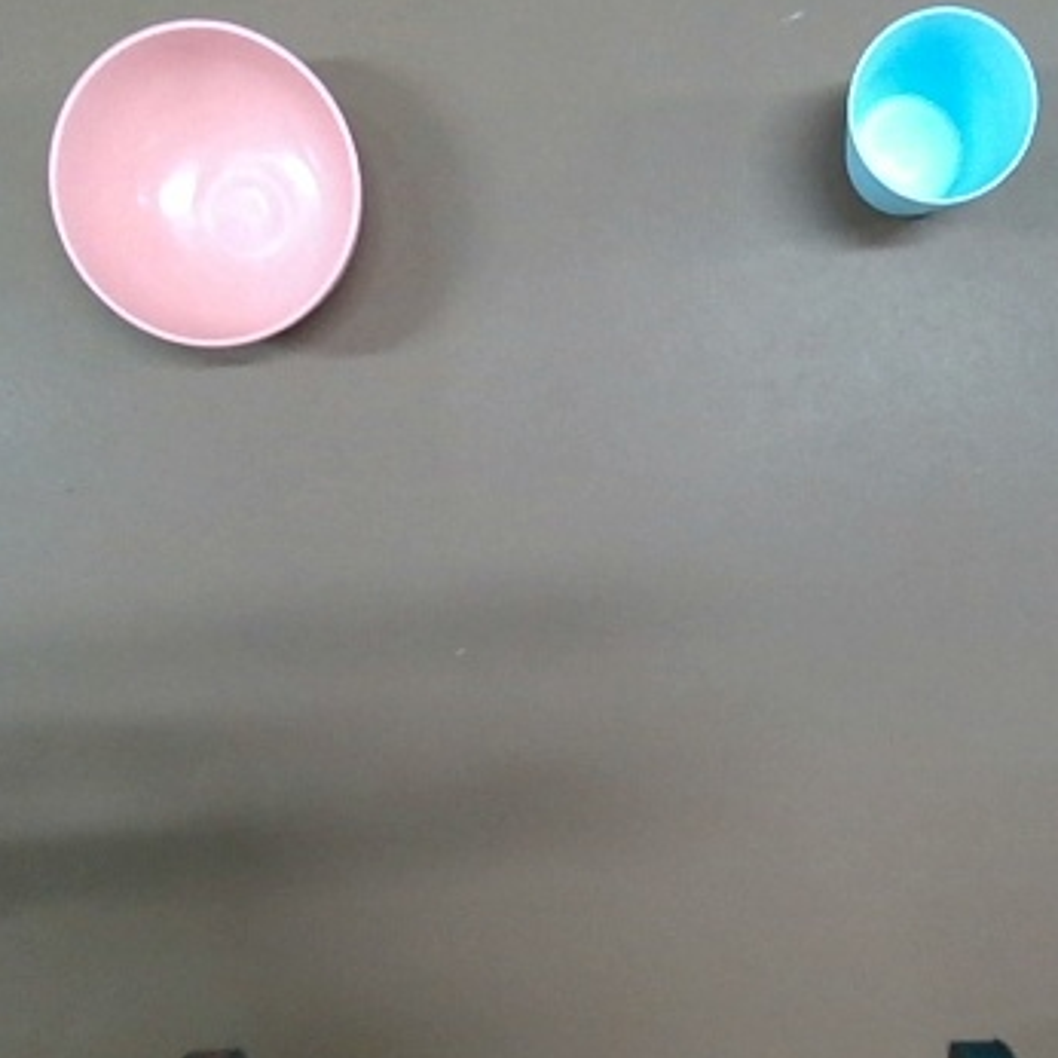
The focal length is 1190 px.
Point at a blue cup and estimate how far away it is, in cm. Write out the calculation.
Location: (943, 87)
Edges: (848, 111), (1035, 111)
Apparent size = 1035 - 848 = 187 px
Physical size ≈ 8.3 cm
Depth = focal length · physical size / apparent size = 1190 · 8.3 / 187 = 52.8 cm
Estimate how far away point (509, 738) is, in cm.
59.4
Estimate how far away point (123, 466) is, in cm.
57.2
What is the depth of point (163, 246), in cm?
54.7
